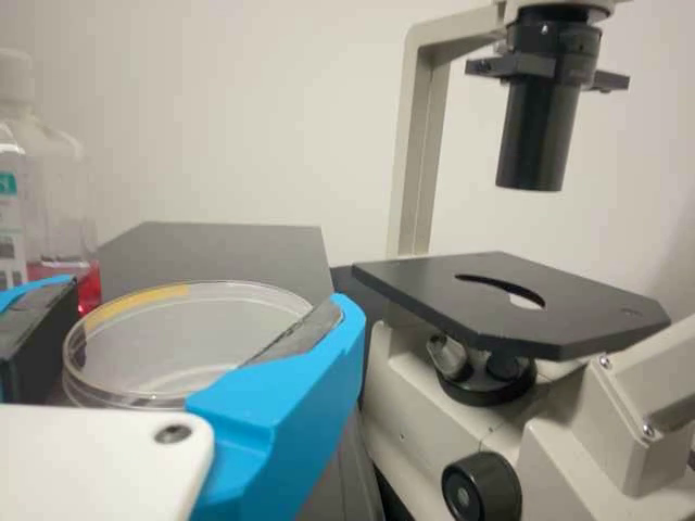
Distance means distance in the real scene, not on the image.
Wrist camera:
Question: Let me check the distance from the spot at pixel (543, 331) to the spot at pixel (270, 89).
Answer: 91.5 cm

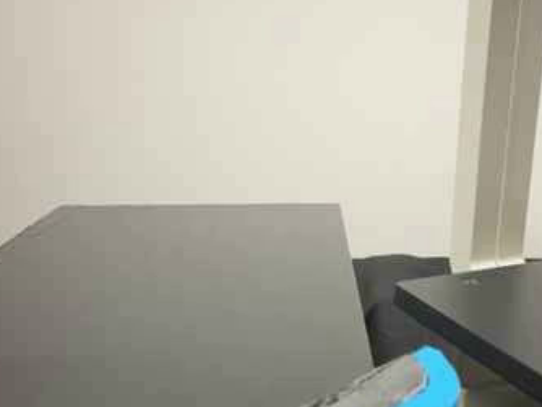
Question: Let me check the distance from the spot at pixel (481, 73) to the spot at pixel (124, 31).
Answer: 75.5 cm

